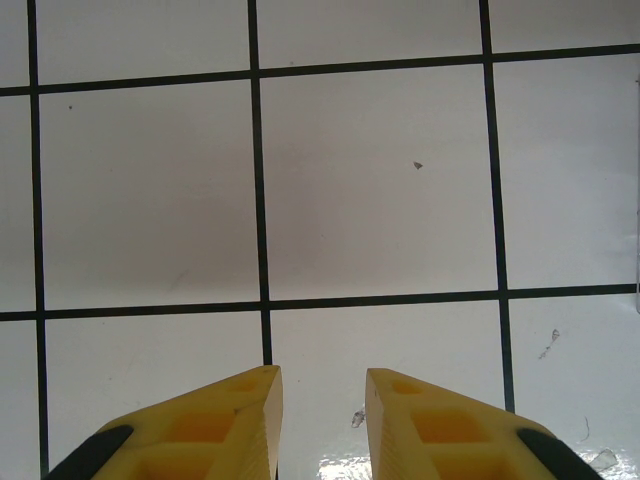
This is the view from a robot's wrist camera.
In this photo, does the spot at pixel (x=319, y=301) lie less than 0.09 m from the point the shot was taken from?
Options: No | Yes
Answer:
No
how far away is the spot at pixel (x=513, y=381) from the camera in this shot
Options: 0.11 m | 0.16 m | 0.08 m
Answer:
0.16 m
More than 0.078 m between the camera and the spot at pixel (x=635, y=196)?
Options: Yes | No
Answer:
Yes
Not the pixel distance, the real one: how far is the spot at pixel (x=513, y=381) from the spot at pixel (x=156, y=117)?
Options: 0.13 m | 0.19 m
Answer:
0.19 m
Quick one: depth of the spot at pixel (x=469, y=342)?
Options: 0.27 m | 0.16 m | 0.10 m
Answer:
0.16 m
